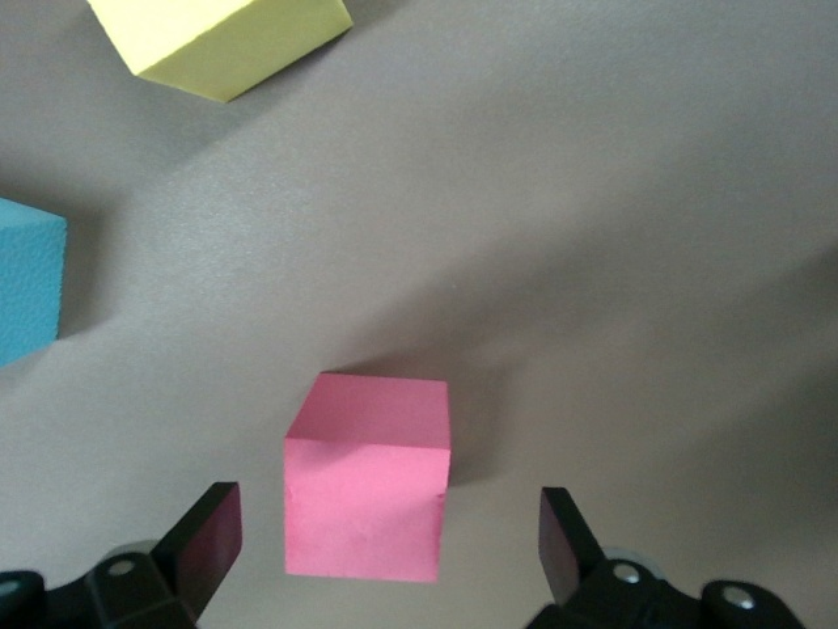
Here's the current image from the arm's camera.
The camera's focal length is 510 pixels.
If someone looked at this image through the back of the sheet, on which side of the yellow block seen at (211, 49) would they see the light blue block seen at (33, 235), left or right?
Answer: Right.
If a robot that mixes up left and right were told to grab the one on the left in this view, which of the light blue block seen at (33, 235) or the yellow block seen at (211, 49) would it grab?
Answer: The yellow block.
